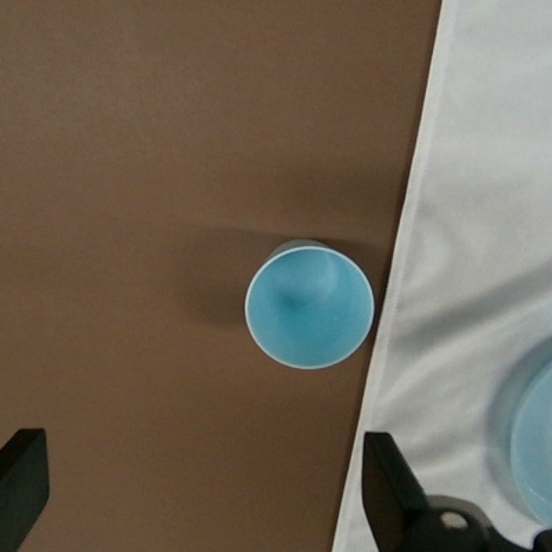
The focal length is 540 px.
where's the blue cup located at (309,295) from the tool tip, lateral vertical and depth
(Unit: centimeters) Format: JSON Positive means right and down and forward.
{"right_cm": 6.4, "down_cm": -1.3, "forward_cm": 24.4}
